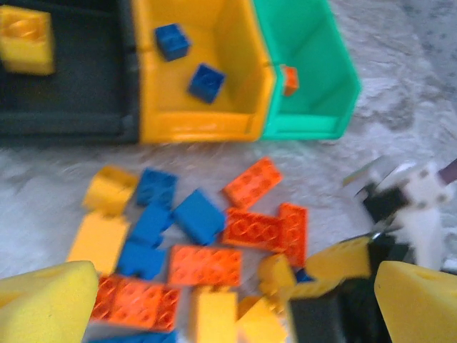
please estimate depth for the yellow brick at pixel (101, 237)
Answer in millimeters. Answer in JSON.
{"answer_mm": 206}
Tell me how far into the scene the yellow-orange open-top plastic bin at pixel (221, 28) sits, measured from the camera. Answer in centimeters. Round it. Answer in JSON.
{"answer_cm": 34}
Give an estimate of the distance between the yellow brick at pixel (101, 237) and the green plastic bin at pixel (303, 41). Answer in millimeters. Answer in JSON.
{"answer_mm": 349}
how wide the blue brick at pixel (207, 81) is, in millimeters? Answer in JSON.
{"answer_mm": 32}
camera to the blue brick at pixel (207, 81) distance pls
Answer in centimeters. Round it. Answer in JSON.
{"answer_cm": 31}
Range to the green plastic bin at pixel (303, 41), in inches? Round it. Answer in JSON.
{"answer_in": 15}
